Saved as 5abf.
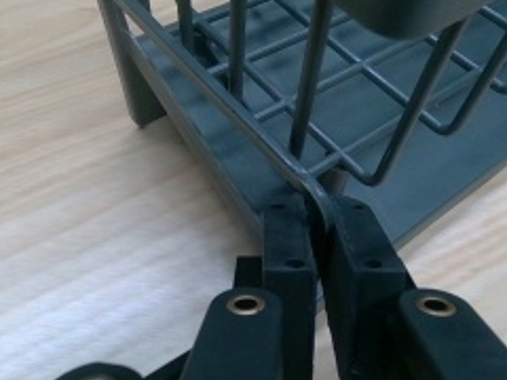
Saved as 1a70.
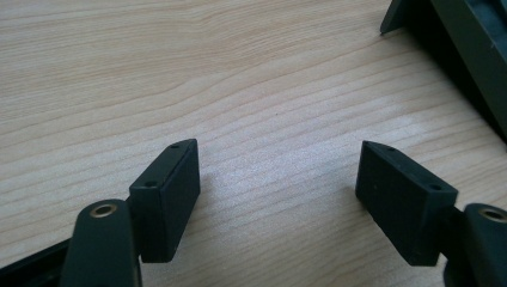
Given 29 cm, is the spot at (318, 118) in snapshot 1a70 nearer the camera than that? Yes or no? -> Yes
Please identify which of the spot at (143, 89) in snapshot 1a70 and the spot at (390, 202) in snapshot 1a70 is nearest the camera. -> It's the spot at (390, 202) in snapshot 1a70.
